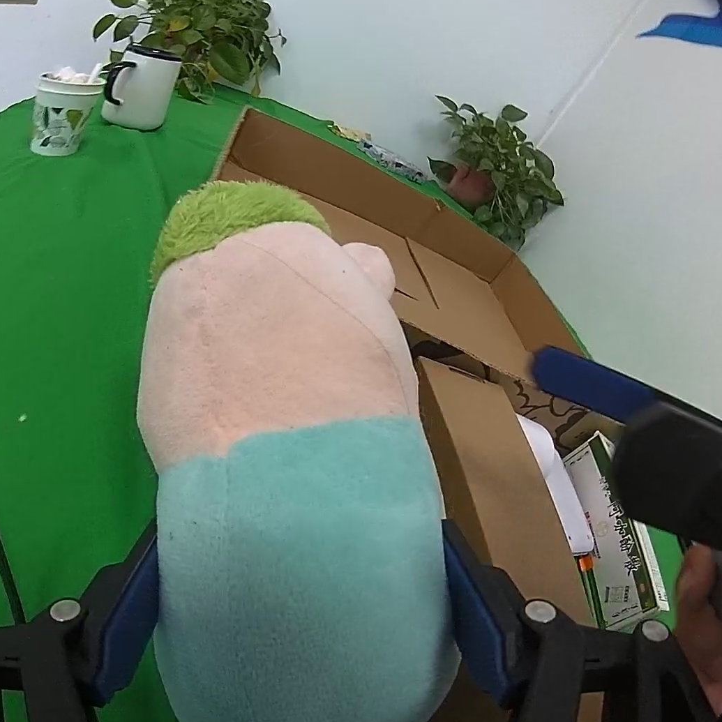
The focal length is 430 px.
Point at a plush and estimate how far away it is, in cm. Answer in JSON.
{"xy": [303, 635], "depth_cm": 8.2}
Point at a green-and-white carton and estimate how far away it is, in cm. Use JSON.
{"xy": [625, 589], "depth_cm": 25.6}
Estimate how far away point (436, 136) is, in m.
1.147
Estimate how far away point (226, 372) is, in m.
0.104
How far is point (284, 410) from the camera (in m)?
0.100
